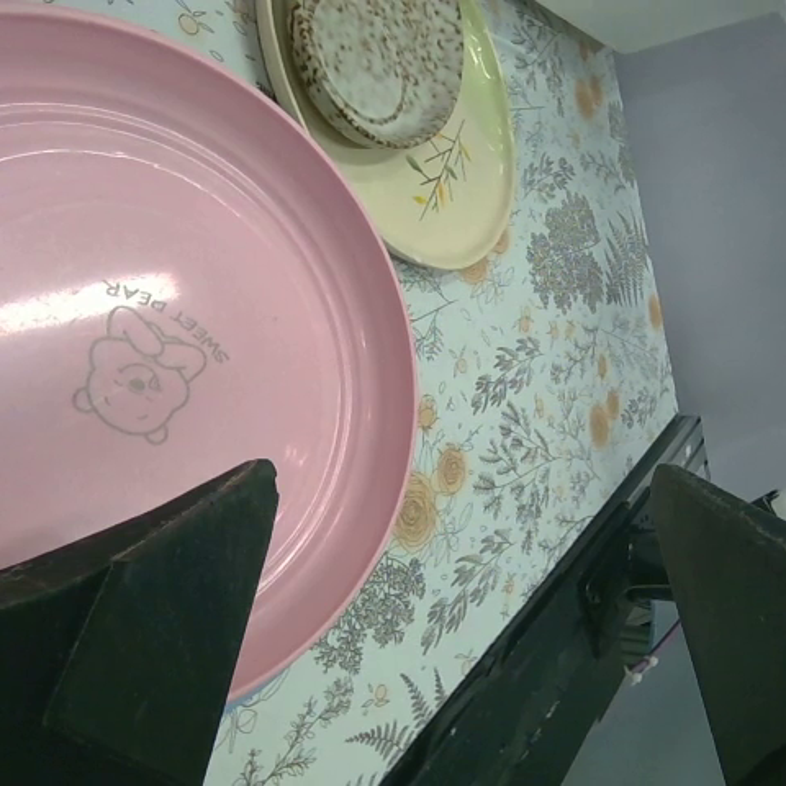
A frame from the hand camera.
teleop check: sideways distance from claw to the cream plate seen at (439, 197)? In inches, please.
Left by 0.7 inches.

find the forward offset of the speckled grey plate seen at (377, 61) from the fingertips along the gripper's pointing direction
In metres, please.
About 0.262 metres.

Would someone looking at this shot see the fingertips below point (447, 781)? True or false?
False.

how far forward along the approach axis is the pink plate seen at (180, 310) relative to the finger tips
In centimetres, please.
About 7.4 centimetres.

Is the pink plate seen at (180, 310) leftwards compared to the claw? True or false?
True.

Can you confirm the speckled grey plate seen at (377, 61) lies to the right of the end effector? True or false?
False.

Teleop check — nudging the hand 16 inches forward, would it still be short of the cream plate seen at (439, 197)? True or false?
False.

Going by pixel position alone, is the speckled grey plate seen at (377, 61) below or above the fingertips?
Above.

